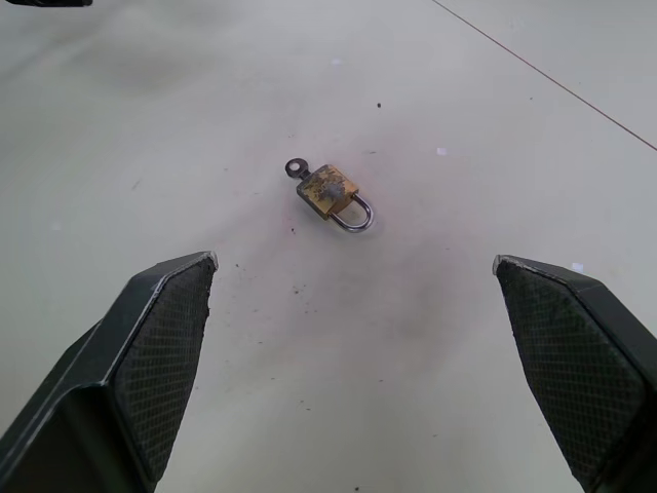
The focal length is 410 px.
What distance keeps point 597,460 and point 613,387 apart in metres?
0.013

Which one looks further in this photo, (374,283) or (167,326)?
(374,283)

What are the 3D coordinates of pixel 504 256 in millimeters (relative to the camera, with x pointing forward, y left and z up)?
(104, -47, -3)

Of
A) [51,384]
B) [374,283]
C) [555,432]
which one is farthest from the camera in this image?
[374,283]

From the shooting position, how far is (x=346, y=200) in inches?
8.08

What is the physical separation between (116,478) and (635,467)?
0.078 metres

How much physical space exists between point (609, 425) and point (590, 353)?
0.011 metres

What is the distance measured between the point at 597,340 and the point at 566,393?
1.4 centimetres

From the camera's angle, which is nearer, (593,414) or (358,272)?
(593,414)

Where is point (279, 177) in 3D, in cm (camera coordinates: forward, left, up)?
(23.2, 2.5, 3.9)

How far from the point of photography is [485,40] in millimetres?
287

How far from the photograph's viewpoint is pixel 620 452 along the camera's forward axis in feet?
0.198

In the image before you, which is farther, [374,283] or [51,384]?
[374,283]

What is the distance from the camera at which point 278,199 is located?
8.82 inches

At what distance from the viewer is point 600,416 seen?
64mm

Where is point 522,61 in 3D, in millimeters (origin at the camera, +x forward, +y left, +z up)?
(277, -137, 128)

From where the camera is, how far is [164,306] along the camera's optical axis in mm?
72

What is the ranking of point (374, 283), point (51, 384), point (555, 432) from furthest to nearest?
1. point (374, 283)
2. point (555, 432)
3. point (51, 384)

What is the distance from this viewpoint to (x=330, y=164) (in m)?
0.211

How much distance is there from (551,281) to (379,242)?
128 mm

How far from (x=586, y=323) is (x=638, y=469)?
0.022m

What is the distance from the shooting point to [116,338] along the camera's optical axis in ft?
0.202

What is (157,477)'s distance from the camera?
0.067 meters
